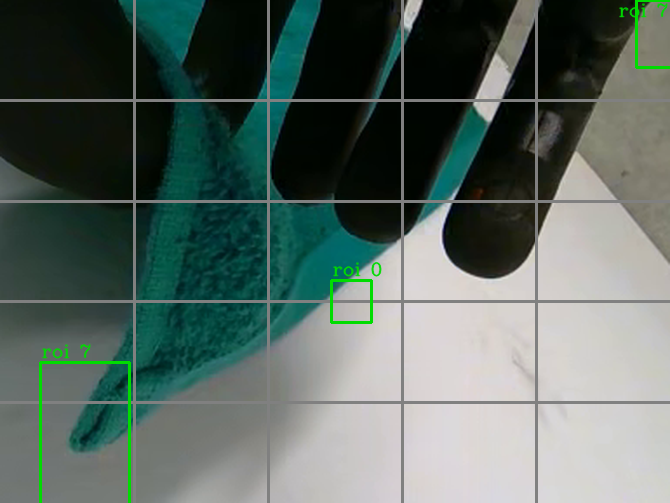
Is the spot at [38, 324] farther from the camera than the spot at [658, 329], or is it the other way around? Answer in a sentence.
Looking at the spot at [38, 324] and the spot at [658, 329], the one further back is the spot at [658, 329].
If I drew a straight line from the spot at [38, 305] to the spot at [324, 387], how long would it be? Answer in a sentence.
The spot at [324, 387] lies at a distance from the spot at [38, 305] of about 9.1 cm.
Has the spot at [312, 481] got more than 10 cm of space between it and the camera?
yes
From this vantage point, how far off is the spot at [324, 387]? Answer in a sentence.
The photo places the spot at [324, 387] at a depth of 21.2 cm.
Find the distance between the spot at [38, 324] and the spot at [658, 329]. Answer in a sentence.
Taking depth into account, the spot at [38, 324] and the spot at [658, 329] are 44.0 cm apart.
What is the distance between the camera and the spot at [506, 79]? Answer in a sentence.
From where the picture was taken, the spot at [506, 79] is about 61.0 cm away.
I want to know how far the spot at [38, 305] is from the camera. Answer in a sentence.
The estimated depth of the spot at [38, 305] from the camera is 15.8 cm.
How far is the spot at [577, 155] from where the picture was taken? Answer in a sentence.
By my estimate, the spot at [577, 155] is 64.0 cm from the camera.
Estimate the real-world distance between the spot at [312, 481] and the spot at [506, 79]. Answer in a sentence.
The spot at [312, 481] and the spot at [506, 79] are 49.8 cm apart.
